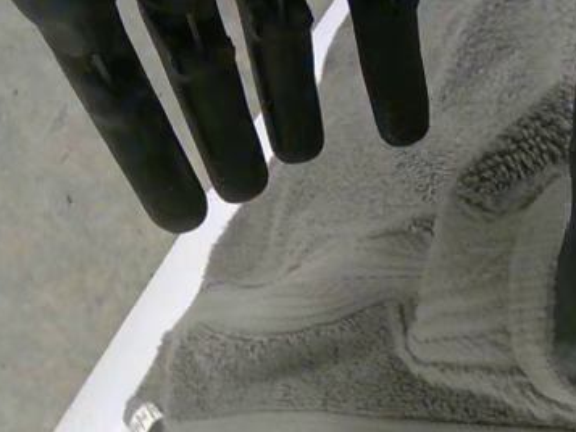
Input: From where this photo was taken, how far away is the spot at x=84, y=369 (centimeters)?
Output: 61.6
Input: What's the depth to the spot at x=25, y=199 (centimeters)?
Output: 59.7
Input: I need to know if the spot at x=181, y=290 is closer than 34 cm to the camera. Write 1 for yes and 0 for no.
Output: 0
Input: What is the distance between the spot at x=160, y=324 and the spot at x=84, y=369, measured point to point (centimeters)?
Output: 12.8
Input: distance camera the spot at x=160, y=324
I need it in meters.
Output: 0.539
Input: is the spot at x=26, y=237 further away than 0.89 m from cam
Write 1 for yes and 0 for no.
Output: 0
